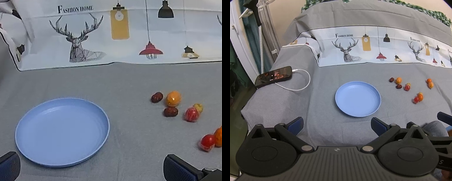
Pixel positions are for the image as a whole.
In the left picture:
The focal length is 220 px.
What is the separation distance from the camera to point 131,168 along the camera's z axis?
0.38 metres

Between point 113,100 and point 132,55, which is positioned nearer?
point 113,100

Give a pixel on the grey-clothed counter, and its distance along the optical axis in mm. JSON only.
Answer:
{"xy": [123, 177], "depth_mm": 369}

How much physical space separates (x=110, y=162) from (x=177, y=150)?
0.14 meters

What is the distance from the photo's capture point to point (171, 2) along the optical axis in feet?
2.38

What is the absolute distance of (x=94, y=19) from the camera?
76.4cm

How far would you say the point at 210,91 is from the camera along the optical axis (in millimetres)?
558

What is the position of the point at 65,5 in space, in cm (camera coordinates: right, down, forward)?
(-16.0, -31.2, 75.0)

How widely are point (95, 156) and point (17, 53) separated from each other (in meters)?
0.47

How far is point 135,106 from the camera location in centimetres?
53.0

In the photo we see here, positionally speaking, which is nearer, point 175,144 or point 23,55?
point 175,144

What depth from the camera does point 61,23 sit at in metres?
0.76

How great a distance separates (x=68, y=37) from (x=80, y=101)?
34.5 centimetres

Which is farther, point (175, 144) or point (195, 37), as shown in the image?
point (195, 37)

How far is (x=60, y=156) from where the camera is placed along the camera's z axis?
406mm

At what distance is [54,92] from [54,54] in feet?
0.70

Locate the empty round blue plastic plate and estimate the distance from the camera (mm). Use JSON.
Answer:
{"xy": [62, 132], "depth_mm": 459}

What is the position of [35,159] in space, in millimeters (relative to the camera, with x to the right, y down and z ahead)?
(-145, 133, 394)

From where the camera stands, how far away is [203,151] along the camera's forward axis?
0.40 metres
